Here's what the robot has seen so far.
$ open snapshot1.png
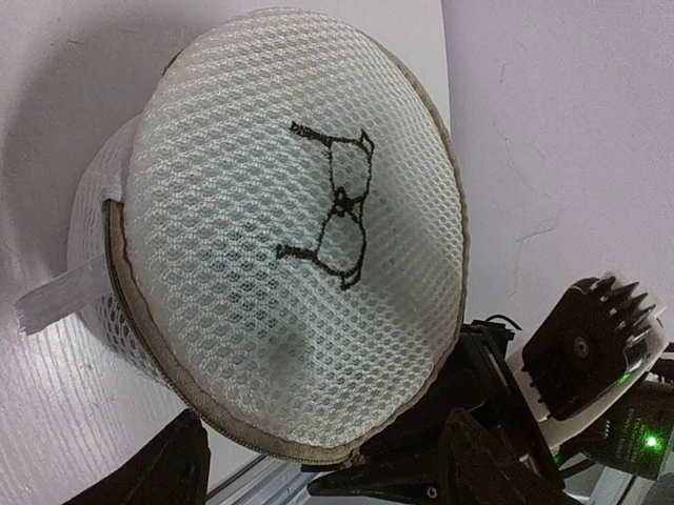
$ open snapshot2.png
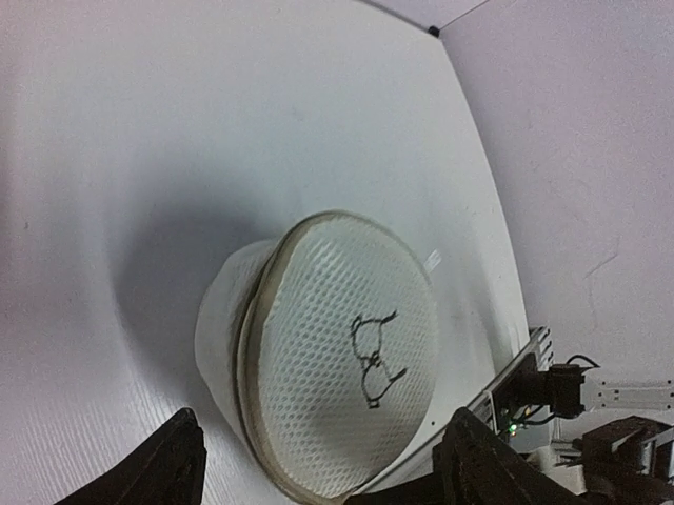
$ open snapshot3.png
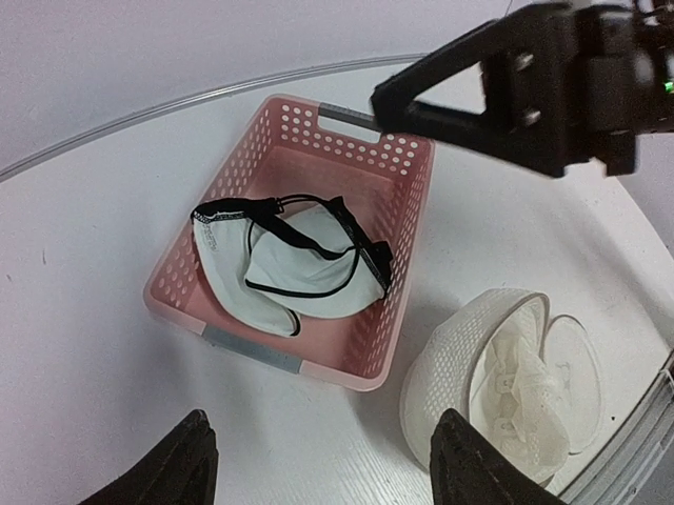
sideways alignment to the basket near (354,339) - Right: 2.7 centimeters
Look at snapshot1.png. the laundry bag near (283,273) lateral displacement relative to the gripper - Left: 1.1 centimeters
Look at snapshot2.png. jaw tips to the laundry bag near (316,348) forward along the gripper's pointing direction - 6.8 centimeters
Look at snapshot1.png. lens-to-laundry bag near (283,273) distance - 9.5 centimeters
